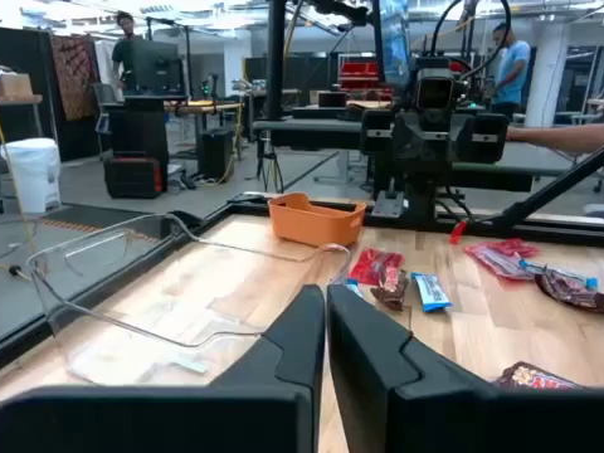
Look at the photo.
So which is further, the spot at pixel (87, 175) or the spot at pixel (170, 273)? -> the spot at pixel (87, 175)
The spot at pixel (548, 381) — depth? -> about 0.34 m
From the camera, how far is the spot at pixel (166, 185)? -> about 4.40 m
Roughly how much farther back than the spot at pixel (300, 118) is the spot at pixel (588, 193)? -> about 2.33 m
What's the z-distance of the spot at pixel (329, 162) from the camera? -> about 5.01 m
what is distance between the spot at pixel (548, 381) and the spot at pixel (300, 118) -> about 1.05 m
